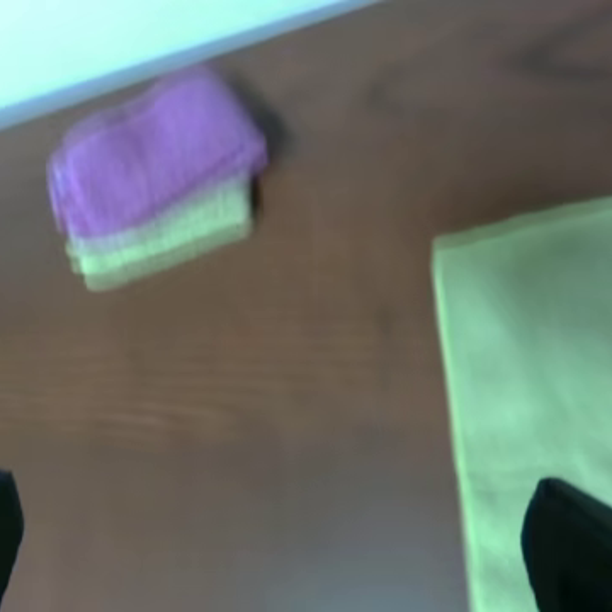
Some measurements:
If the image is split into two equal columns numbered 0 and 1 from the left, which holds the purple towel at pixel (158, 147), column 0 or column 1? Column 0.
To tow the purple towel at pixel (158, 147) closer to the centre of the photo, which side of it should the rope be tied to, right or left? Right.
